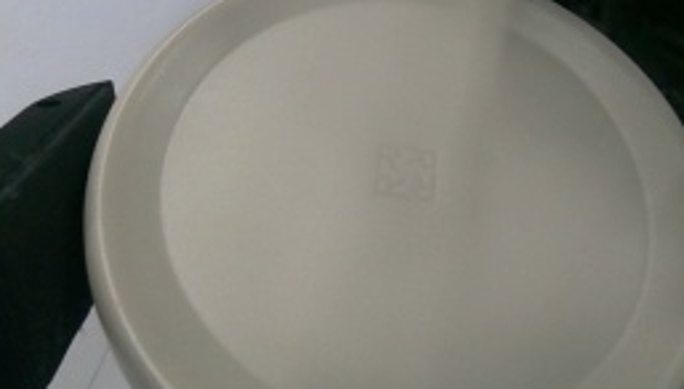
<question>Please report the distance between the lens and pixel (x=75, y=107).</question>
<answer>8.6 centimetres</answer>
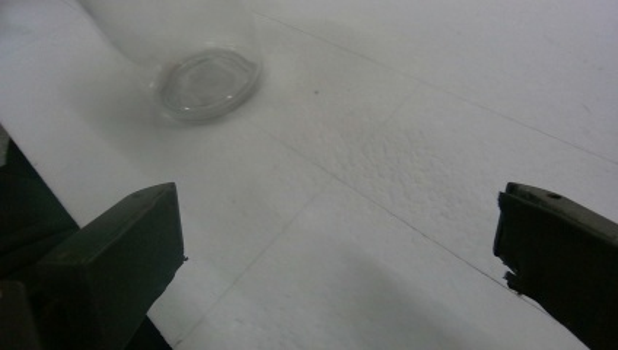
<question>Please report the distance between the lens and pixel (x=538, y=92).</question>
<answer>19.2 centimetres</answer>
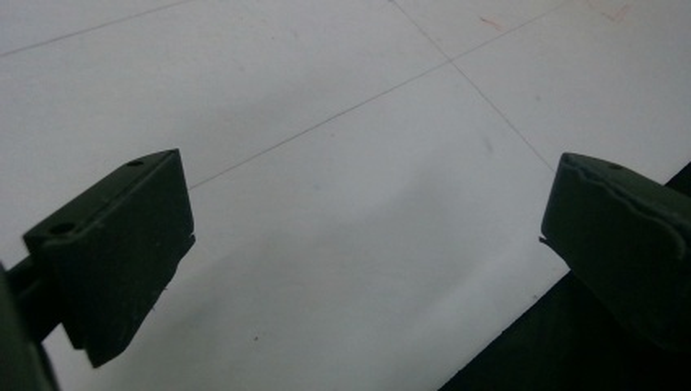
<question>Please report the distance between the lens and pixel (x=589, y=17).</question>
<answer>20.6 centimetres</answer>
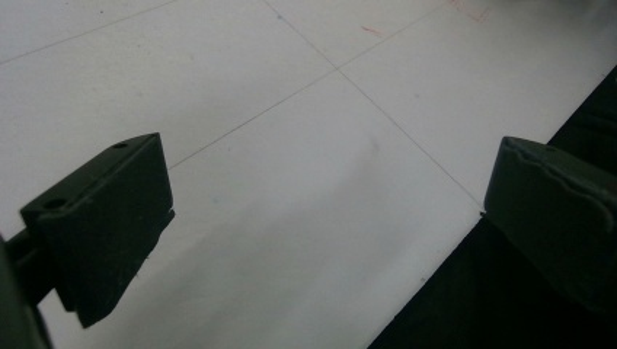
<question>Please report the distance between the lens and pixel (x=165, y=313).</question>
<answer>10.9 centimetres</answer>
